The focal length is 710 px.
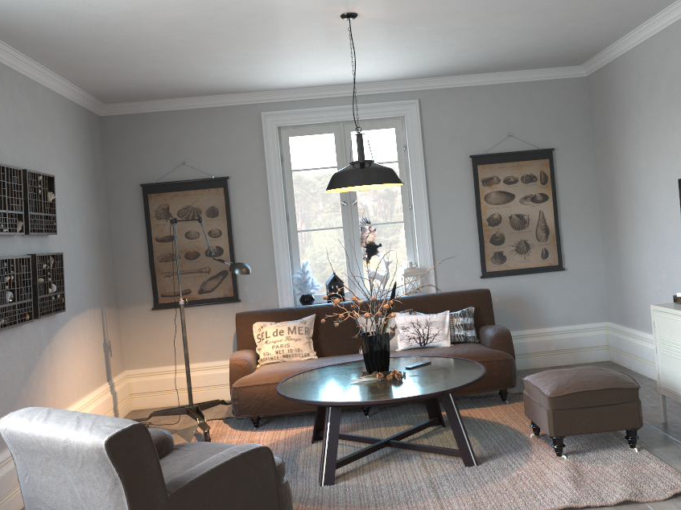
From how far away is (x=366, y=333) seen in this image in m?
4.50

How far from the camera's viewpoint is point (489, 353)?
530cm

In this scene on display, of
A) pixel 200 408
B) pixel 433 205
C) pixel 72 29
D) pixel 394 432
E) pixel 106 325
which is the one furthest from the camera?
pixel 433 205

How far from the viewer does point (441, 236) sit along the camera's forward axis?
654 cm

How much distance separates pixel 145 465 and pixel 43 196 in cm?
286

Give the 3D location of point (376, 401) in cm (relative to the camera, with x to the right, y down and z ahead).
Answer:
(19, 78, 381)

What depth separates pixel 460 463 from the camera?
13.5ft

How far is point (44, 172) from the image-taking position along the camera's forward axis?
505 centimetres

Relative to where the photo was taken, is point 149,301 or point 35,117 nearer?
point 35,117

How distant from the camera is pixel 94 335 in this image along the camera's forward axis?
579 cm

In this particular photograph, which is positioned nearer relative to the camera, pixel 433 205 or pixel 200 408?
pixel 200 408

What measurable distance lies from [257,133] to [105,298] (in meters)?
1.95

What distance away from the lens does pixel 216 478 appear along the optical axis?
9.15 feet

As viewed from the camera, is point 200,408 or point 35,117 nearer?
point 35,117

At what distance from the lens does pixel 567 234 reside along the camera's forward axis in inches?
259

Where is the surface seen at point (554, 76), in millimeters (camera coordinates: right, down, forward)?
(1978, -1649, 6509)

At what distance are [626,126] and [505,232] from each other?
1.40 meters

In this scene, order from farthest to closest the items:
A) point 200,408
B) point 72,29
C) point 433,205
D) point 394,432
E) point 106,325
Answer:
point 433,205 > point 106,325 > point 200,408 > point 394,432 > point 72,29

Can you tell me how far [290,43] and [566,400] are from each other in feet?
9.66

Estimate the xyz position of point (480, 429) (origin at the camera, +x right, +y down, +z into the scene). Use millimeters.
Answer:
(937, 1162, 4755)

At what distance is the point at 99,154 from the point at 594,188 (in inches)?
177

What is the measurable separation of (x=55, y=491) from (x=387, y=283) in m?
4.14

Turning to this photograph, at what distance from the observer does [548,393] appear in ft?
13.1
